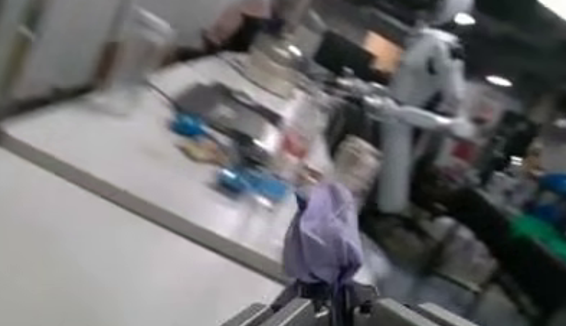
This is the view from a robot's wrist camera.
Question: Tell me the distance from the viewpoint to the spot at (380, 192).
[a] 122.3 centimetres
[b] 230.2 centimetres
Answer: [b] 230.2 centimetres

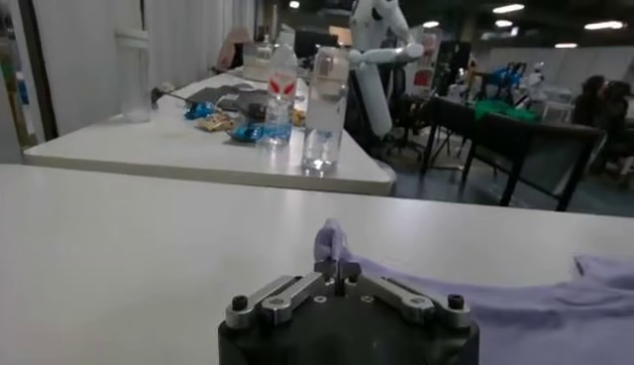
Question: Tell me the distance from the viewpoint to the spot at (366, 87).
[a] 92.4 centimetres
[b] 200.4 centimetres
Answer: [b] 200.4 centimetres

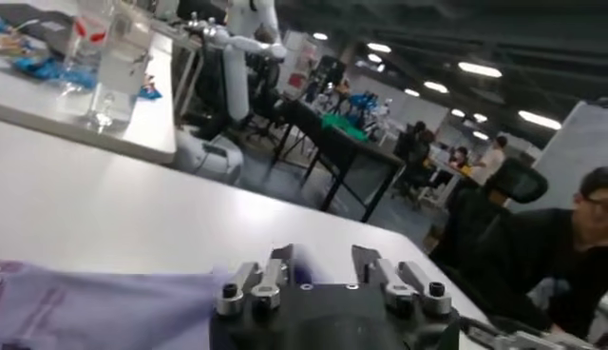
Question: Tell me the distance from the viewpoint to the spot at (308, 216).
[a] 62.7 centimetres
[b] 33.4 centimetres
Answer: [a] 62.7 centimetres

